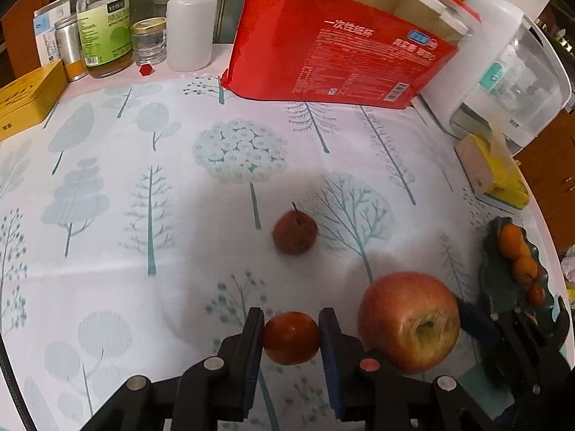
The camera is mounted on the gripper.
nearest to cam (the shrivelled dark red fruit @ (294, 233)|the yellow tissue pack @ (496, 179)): the shrivelled dark red fruit
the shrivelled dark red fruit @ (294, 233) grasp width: 3.2 centimetres
